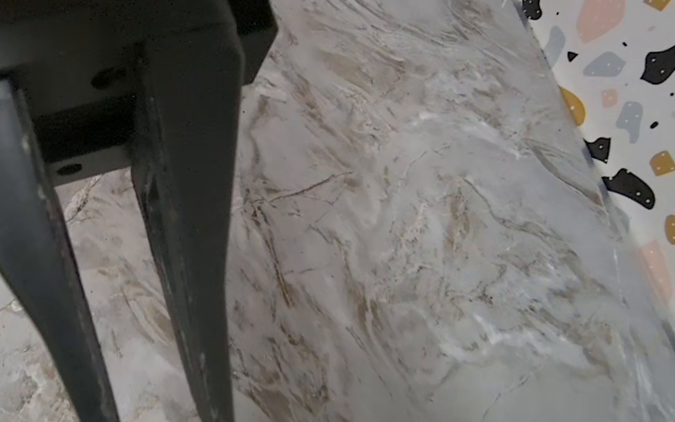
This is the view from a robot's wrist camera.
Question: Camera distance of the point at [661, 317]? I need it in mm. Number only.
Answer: 626

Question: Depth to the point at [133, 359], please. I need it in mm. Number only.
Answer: 317

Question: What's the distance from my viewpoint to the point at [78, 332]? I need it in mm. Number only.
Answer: 90

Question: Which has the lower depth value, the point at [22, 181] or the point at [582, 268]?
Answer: point at [22, 181]

